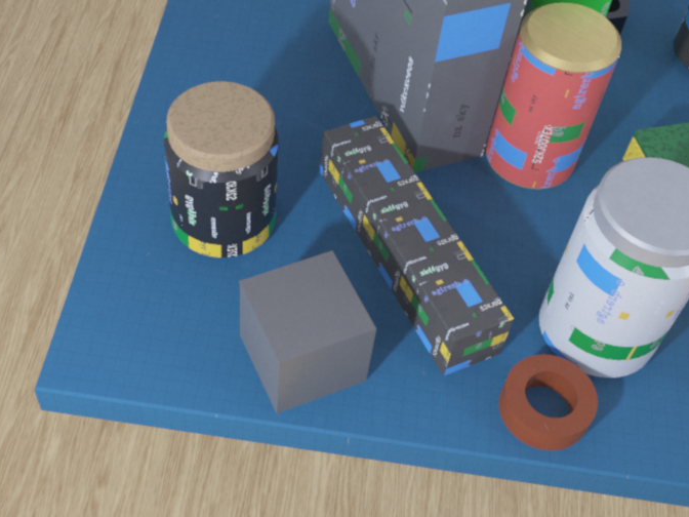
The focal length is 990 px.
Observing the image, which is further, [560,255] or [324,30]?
[324,30]

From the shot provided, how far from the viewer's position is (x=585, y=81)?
2.108 ft

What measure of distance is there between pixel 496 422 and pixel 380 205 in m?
0.157

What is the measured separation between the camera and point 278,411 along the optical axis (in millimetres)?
604

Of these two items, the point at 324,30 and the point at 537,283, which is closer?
the point at 537,283

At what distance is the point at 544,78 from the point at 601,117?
0.153 metres

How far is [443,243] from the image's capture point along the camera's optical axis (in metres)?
0.639

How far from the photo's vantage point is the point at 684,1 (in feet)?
2.869

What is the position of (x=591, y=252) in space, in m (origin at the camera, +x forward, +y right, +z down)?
(0.566, 0.138, -0.003)

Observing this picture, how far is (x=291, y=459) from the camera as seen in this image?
1428mm

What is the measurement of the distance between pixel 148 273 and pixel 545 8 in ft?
1.039

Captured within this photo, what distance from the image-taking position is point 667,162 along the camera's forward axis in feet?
1.880

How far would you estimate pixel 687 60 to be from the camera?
811 millimetres

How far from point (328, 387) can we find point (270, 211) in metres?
0.127

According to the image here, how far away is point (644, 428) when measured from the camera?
621mm

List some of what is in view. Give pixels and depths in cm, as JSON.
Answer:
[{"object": "cube", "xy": [306, 330], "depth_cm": 57.1}, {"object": "box", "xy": [414, 246], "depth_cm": 63.6}, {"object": "jar", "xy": [632, 265], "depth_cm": 54.9}]

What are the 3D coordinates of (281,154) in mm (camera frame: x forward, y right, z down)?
(732, -47, -77)
